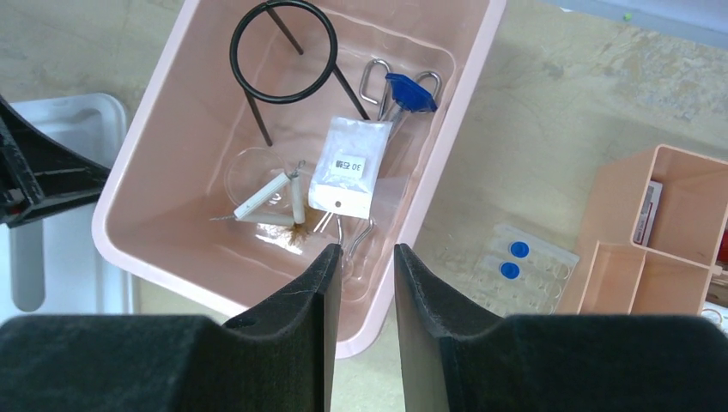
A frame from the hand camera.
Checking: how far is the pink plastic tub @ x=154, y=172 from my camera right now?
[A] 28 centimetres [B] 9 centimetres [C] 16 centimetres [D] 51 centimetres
[A]
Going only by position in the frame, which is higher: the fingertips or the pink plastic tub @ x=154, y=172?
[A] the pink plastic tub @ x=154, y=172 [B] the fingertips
[A]
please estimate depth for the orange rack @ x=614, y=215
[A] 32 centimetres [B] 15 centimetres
[A]
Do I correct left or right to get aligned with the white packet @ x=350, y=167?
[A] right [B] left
[B]
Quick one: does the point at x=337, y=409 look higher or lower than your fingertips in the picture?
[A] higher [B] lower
[B]
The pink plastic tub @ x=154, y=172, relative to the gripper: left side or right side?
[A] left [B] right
[A]
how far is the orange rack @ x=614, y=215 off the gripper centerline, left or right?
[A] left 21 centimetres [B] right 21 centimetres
[B]
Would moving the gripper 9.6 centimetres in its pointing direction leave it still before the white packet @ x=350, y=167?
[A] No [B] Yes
[B]
